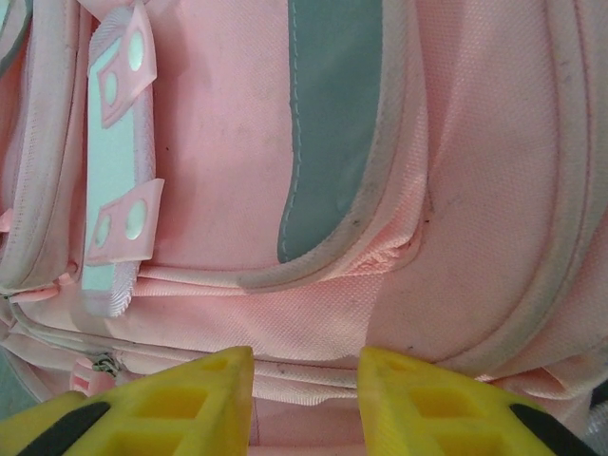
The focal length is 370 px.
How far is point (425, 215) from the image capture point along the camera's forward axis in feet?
0.271

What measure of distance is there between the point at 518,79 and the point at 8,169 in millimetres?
269

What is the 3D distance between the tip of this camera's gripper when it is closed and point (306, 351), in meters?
0.007

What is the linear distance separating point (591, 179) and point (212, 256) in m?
0.092

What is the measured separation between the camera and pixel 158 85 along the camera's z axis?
12.9 centimetres

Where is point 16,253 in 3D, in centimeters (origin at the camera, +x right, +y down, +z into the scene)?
(-13.7, 1.3, 17.2)

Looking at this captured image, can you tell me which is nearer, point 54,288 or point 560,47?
point 560,47

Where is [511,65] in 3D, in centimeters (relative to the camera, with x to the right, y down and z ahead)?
(4.0, -3.1, 7.2)

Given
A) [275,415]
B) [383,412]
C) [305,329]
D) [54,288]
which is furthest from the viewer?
[54,288]

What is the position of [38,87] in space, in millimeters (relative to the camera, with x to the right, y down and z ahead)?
(-136, -69, 186)

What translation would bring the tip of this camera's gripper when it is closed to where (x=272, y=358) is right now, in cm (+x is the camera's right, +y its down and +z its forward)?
(-1.1, 0.4, 1.5)

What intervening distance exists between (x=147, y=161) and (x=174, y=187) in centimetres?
1.1

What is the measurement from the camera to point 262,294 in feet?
0.340

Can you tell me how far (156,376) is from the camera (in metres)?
0.074

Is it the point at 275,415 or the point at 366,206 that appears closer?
the point at 366,206

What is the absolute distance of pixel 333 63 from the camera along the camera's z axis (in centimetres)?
8.2

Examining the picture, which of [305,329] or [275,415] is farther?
[275,415]

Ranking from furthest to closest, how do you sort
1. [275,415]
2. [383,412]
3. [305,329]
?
[275,415] → [305,329] → [383,412]

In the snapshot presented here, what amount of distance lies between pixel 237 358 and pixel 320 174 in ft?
0.148

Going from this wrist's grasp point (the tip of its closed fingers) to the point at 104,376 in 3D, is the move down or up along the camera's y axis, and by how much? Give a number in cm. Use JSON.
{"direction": "down", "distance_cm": 3.8}

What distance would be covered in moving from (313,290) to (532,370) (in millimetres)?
51

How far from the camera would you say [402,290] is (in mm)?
86

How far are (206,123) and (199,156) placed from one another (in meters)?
0.010

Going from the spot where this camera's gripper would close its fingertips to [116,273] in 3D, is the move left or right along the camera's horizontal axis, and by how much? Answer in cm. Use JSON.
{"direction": "left", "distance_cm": 6.4}

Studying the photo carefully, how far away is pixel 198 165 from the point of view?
119 millimetres

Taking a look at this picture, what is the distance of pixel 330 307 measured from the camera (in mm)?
93

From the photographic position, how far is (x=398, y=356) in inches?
3.25
